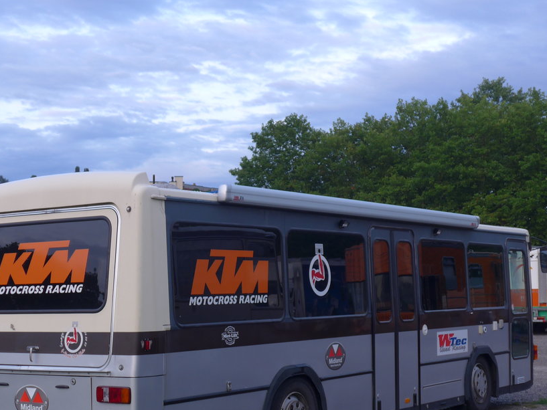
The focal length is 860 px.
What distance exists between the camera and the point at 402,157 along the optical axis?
46943 mm

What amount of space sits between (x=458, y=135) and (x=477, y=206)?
4.87 m

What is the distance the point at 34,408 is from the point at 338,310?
3414 millimetres

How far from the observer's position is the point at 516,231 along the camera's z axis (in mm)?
13213

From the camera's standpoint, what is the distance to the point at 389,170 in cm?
4592

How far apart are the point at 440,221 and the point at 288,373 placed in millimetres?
3838

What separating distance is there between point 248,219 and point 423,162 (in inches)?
1424

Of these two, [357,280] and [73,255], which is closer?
[73,255]

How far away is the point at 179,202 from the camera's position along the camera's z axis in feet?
24.2

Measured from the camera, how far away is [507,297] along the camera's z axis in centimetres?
1266

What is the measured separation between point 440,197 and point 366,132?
20.9 feet

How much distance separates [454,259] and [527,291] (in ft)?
7.31

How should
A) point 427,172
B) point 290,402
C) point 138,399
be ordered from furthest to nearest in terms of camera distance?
point 427,172 → point 290,402 → point 138,399

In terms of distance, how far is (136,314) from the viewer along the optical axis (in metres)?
6.83

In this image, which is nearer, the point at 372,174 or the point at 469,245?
the point at 469,245

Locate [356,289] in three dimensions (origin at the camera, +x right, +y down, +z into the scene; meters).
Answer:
(0.92, 0.94, 9.55)

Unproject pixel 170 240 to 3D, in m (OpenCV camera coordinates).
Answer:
(-0.87, 0.30, 7.22)

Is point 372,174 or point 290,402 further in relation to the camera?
point 372,174

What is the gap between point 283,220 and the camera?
859cm

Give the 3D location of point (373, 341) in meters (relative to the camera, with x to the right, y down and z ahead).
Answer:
(1.12, 1.54, 9.68)

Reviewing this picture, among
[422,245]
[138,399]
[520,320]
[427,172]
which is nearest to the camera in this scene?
[138,399]

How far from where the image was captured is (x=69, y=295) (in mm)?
7253

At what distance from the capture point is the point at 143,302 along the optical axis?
6863 mm
